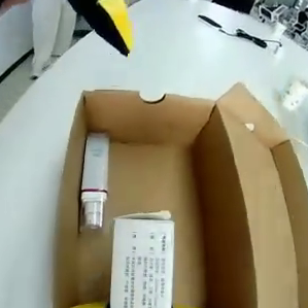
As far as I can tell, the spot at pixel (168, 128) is 27.3cm from the camera.
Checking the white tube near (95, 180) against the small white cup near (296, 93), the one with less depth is the white tube.
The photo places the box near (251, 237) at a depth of 15.9cm.
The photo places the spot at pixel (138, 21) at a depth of 60.2cm.
